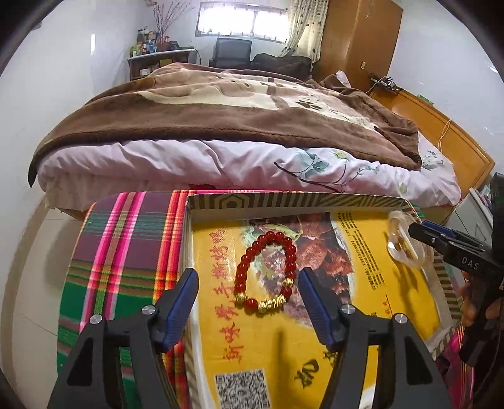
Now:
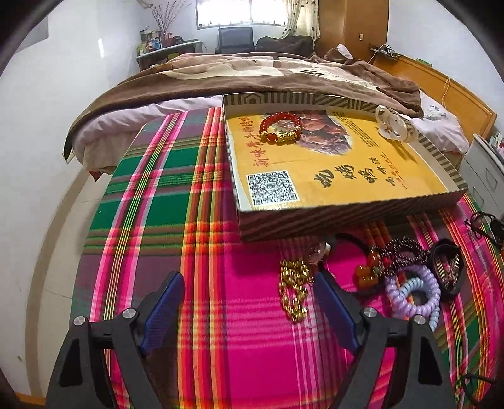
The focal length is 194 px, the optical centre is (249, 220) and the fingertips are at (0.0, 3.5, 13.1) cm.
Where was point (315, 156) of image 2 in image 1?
[304, 337]
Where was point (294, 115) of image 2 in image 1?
[288, 235]
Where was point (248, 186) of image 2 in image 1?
[216, 391]
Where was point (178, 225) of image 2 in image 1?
out of view
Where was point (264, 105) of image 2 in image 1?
[247, 209]
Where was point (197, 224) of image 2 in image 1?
out of view
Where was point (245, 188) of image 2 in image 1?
[213, 393]
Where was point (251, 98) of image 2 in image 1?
[230, 200]
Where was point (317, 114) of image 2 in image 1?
[318, 222]
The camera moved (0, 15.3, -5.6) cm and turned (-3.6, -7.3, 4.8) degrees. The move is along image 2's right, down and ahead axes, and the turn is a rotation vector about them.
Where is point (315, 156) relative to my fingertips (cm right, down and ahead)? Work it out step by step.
Same point in image 1: (304, 337)
Lens distortion: too large to triangulate
Estimated depth ≈ 19.1 cm
Right of the camera ≈ 7.0 cm
Down from the camera ≈ -6.8 cm
From the fingertips = (right, down, depth) - fingertips = (7.0, -6.8, 19.1) - (0.0, 3.5, 13.1) = (7.0, -10.3, 6.0) cm
Between the fingers? no
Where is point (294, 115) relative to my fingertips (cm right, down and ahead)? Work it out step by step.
Same point in image 1: (288, 235)
Lens distortion: too large to triangulate
Estimated depth ≈ 24.3 cm
Right of the camera ≈ 6.4 cm
Down from the camera ≈ -15.0 cm
From the fingertips = (right, down, depth) - fingertips = (6.4, -15.0, 24.3) - (0.0, 3.5, 13.1) = (6.4, -18.5, 11.2) cm
Between the fingers? no
